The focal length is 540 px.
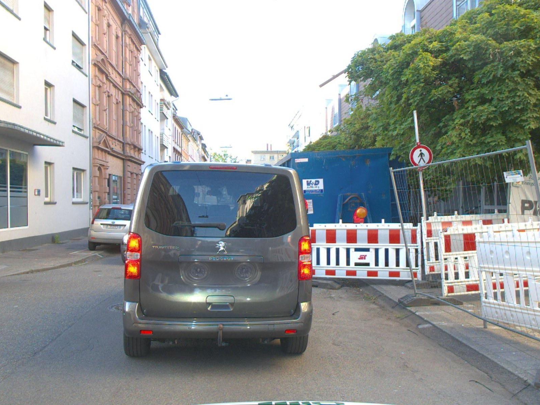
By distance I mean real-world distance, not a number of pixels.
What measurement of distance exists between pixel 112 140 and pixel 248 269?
2691 centimetres

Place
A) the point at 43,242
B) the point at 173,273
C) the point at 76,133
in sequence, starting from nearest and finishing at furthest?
the point at 173,273, the point at 43,242, the point at 76,133

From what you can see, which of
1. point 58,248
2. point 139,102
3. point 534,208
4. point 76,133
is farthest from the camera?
point 139,102

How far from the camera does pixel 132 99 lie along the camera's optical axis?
34.6 metres

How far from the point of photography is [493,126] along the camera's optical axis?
9585mm

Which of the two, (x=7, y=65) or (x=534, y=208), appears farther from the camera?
(x=7, y=65)

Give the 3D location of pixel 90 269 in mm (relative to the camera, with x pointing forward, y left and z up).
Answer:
(12828, 4217, -1508)

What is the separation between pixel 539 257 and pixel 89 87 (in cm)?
2356

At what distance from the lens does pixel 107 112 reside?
29.0 meters

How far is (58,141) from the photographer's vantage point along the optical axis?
2111 cm

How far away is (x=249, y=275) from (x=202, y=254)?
1.53 feet

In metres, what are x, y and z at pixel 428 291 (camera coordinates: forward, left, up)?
(9.31, -2.70, -1.44)

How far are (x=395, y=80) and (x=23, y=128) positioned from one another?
41.1ft

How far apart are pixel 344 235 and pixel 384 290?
4.08 feet

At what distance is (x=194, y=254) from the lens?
4931mm

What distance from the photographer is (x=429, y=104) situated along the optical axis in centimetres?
1022

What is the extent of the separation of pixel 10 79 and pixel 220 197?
48.3ft

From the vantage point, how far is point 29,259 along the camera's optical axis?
1484 cm

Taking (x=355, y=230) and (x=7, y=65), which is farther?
(x=7, y=65)

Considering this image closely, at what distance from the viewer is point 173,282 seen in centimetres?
494

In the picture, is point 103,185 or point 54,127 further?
point 103,185

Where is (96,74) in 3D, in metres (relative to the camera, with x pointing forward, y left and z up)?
(26.25, 8.36, 5.87)

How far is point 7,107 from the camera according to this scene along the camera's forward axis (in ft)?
54.1
